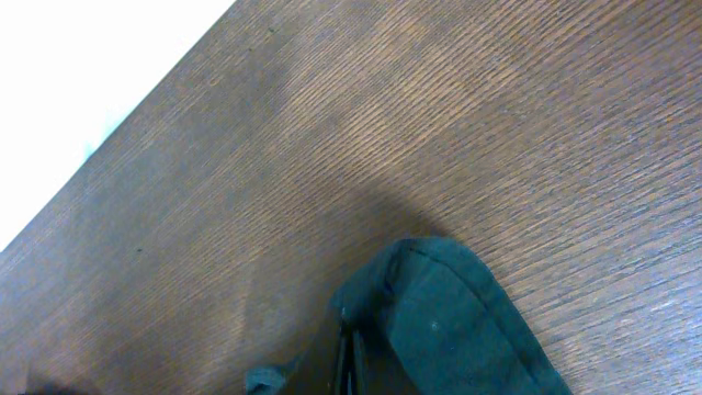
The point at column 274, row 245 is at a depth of 20.6cm.
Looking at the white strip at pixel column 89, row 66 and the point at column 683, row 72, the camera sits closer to the point at column 683, row 72.
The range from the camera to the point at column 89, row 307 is 27.7cm.
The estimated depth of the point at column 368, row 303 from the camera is 17.9cm.
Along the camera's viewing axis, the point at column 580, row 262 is 14.5cm out.
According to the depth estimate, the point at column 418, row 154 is 17.3cm from the camera.
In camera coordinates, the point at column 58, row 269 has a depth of 29.4cm.
